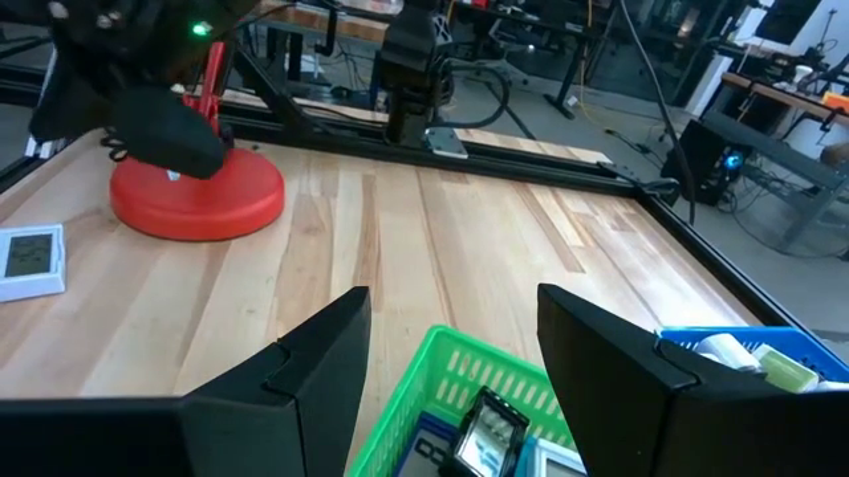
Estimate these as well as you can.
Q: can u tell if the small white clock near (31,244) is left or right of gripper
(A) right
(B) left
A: B
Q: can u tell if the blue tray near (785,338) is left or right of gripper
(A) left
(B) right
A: B
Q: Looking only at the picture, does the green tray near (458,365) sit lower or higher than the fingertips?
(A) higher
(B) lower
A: B
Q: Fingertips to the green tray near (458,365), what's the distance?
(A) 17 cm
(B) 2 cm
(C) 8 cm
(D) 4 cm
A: A
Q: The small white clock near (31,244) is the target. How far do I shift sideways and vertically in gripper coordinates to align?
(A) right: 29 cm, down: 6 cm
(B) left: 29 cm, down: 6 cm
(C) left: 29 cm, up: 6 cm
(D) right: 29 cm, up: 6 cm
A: B
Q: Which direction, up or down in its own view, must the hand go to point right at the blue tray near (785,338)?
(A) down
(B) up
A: A
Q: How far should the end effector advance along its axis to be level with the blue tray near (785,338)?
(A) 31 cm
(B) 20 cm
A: B
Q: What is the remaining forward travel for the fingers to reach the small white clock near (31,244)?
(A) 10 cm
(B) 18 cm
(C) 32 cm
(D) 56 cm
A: B
